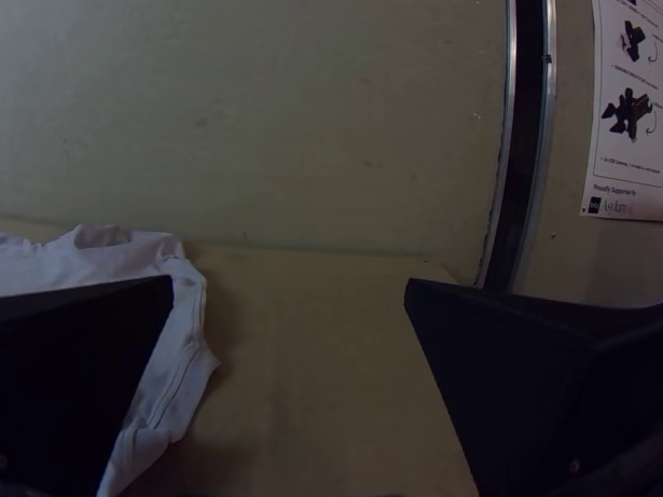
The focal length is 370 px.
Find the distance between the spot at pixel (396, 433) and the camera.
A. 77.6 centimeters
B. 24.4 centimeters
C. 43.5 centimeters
B.
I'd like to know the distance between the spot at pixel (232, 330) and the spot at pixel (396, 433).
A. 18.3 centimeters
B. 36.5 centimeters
A.
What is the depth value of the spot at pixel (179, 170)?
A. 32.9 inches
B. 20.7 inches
B.
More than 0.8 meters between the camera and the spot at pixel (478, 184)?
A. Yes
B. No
B.
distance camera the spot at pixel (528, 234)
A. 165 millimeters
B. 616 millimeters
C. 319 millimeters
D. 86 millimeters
B.
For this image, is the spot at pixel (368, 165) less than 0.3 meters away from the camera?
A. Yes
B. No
B.
